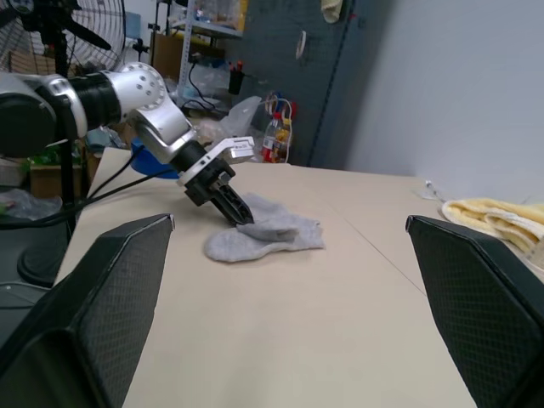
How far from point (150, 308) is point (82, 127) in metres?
0.317

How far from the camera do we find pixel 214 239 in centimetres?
39.9

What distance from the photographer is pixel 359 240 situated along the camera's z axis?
478mm

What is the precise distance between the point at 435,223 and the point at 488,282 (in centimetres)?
2.5

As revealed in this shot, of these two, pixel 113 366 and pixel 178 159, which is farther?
pixel 178 159

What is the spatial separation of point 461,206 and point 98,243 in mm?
749

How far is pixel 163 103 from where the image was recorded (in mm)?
397

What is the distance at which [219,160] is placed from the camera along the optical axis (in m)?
0.409

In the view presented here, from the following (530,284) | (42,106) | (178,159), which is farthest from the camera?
(178,159)

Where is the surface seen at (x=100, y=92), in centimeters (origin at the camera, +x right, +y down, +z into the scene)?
(-17.9, -11.3, 34.4)

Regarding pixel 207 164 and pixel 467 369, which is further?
pixel 207 164

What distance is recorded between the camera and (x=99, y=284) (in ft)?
0.198

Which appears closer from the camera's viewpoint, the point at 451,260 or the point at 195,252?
the point at 451,260

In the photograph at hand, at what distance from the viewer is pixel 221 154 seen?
41.3 cm

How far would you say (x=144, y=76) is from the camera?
37.7cm

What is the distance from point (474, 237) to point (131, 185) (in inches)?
18.91

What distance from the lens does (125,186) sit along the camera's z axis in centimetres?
47.5

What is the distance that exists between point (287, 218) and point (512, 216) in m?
0.429

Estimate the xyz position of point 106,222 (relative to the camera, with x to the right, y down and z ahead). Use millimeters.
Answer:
(-195, 25, 391)

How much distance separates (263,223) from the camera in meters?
0.429

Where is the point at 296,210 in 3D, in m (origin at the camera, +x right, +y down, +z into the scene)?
(0.037, 0.015, 0.529)

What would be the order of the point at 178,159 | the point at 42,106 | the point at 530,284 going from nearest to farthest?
1. the point at 530,284
2. the point at 42,106
3. the point at 178,159
